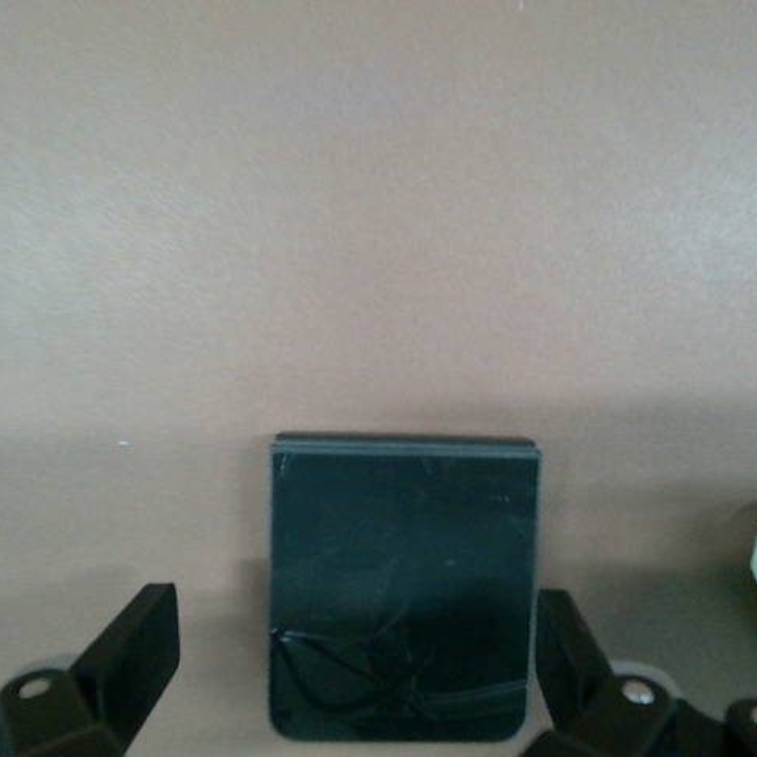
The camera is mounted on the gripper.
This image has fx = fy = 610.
| the black phone @ (402, 585) lateral displacement from the jaws (cm) | 1.1 right |
| vertical error from the gripper's centerline to the black phone @ (402, 585), wrist view (cm) | 0.6 up |
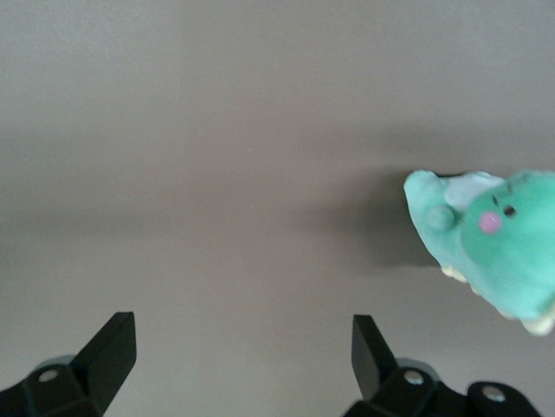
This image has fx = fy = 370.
| the green plush toy @ (499, 245) lateral displacement from the jaws (cm) | 19.2 right |
